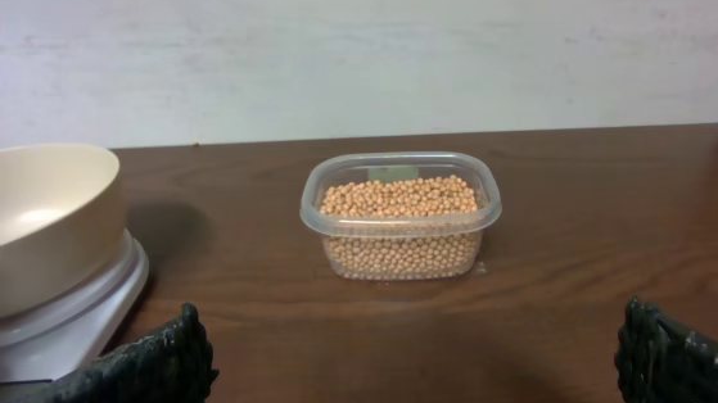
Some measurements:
Which of the bowl located at column 61, row 199 and the scale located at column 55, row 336 sits nearer to my fingertips? Use a full sentence.
Answer: For the bowl located at column 61, row 199 versus the scale, the item nearer the tool tip is the scale.
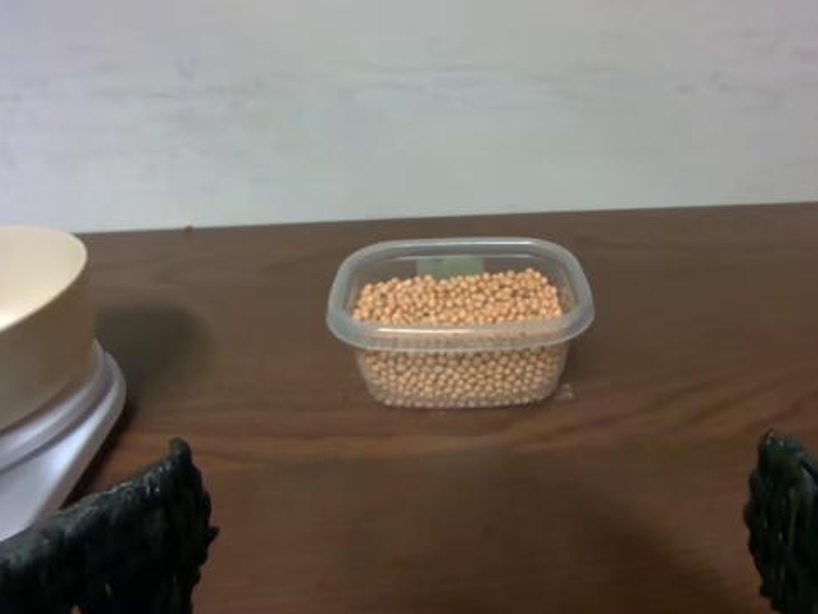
Which of the scale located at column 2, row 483 and the bowl located at column 9, row 301 sits nearer to my fingertips? Use a full sentence.
Answer: For the scale versus the bowl located at column 9, row 301, the item nearer the tool tip is the scale.
